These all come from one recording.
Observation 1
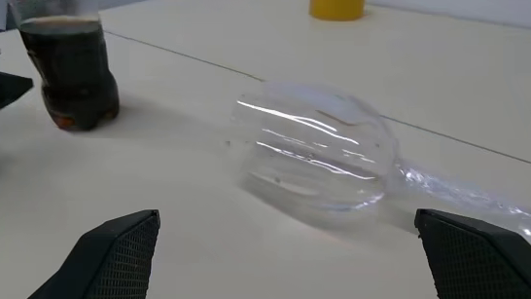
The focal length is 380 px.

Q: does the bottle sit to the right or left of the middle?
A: Left.
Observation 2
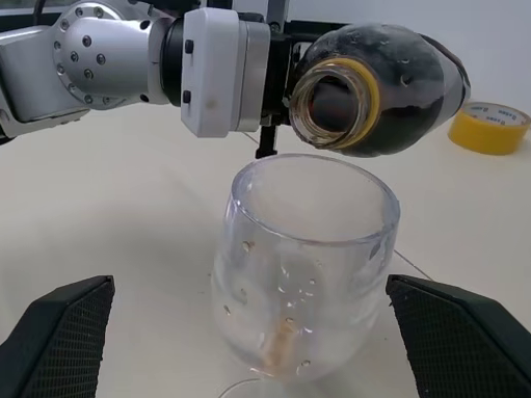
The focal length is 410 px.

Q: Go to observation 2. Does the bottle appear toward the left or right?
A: Right.
